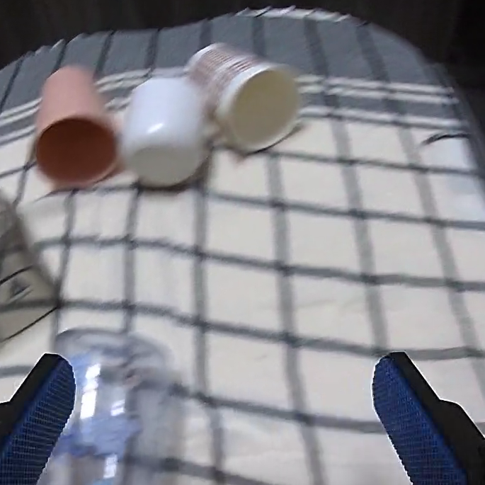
Looking at the picture, what's the actual width of the white cup at (163, 130)? Use centimetres. Answer: 6.2 cm.
Please identify which of the cloth and the pink cup at (76, 143) is nearest the camera. Answer: The cloth.
